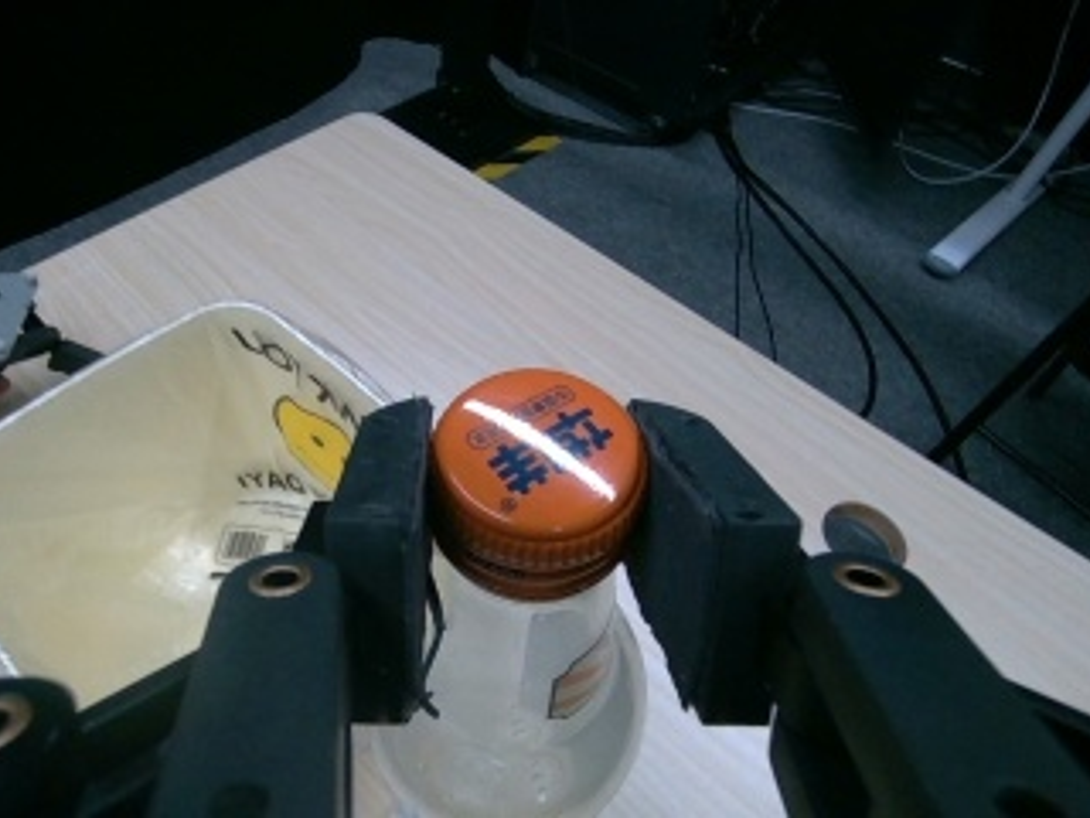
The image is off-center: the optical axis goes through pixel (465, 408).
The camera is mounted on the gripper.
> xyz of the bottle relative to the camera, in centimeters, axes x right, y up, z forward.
(0.8, -1.6, 8.4)
